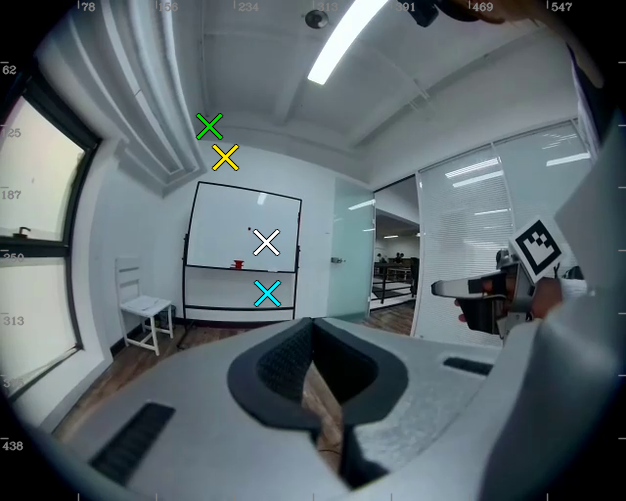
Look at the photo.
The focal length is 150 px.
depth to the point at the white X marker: 1.62 meters
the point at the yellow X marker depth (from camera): 1.73 meters
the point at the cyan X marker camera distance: 1.89 meters
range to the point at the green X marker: 1.70 meters
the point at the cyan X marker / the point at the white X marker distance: 0.73 meters
